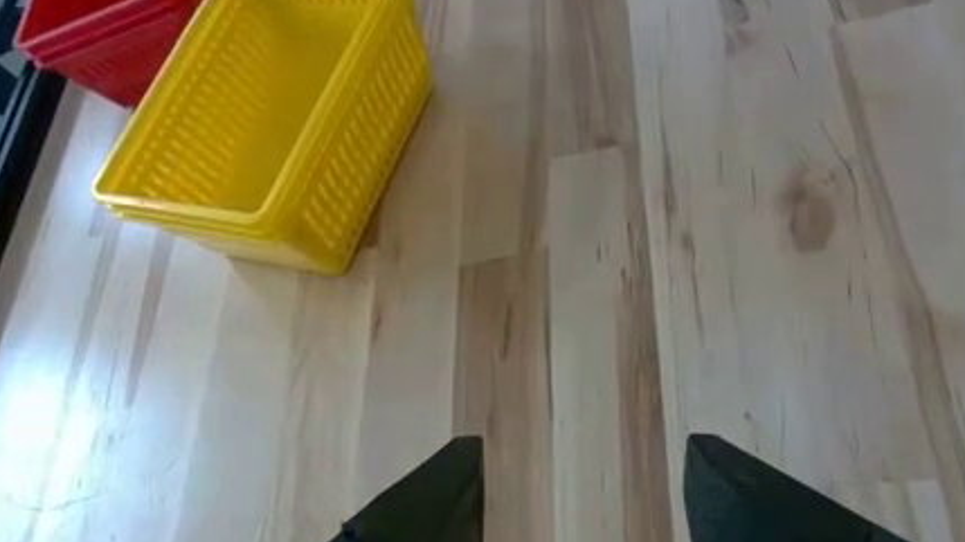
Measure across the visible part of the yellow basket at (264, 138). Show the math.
True span ≈ 12.3 cm
Edges: (179, 44), (401, 149)
Span in pixels = √((401 - 179)² + (149 - 44)²) = 246 px
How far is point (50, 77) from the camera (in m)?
0.535
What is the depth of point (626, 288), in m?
0.311
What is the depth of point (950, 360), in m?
0.256
